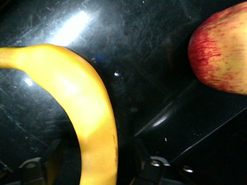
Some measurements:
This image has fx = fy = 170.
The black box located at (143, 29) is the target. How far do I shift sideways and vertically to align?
1.6 inches right, 4.4 inches up
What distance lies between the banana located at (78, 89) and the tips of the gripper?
2.8 inches
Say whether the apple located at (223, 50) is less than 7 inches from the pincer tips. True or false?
True
